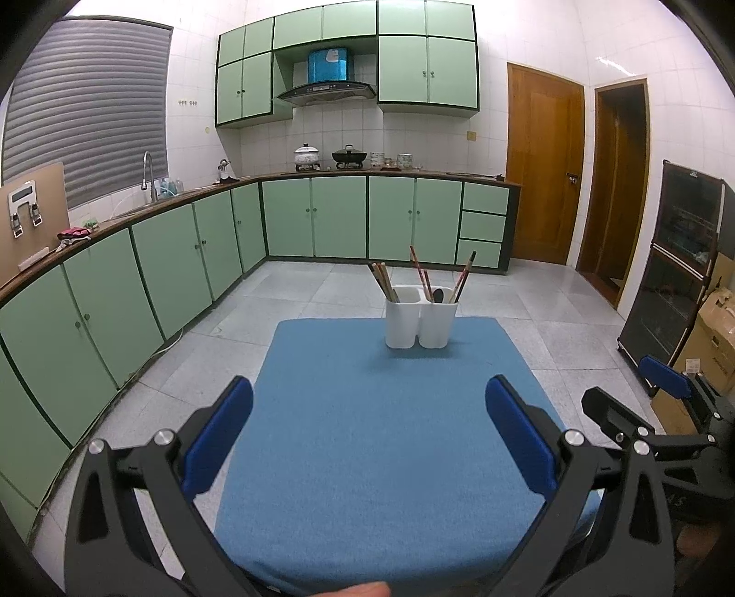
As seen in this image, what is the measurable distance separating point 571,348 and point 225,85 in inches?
135.62

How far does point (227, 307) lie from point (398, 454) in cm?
170.6

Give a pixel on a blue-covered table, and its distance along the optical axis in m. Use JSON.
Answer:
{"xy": [390, 436], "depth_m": 0.421}

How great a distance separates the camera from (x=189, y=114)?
1622 millimetres

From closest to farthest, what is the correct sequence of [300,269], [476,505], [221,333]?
[476,505] < [221,333] < [300,269]

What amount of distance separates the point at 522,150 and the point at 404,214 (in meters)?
1.399

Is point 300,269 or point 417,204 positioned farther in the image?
point 300,269

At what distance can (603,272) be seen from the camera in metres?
2.296

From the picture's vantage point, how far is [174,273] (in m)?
1.331

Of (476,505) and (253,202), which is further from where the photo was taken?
(253,202)

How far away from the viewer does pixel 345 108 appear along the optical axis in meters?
2.202

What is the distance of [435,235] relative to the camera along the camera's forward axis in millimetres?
2159

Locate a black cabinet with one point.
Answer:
(675,285)

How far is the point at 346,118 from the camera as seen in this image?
225.1 centimetres

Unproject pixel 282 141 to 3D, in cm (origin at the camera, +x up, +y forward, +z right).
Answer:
(161.5, 242.2, -88.3)

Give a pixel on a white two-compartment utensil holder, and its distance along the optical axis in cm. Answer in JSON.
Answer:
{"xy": [425, 324], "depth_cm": 58.4}

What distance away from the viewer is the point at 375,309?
5.762 feet

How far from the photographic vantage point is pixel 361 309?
1.756 metres

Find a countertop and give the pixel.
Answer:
(116,225)

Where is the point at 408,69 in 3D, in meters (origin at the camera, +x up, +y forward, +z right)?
(1.770, 1.600, 0.293)

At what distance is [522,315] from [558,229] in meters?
1.465
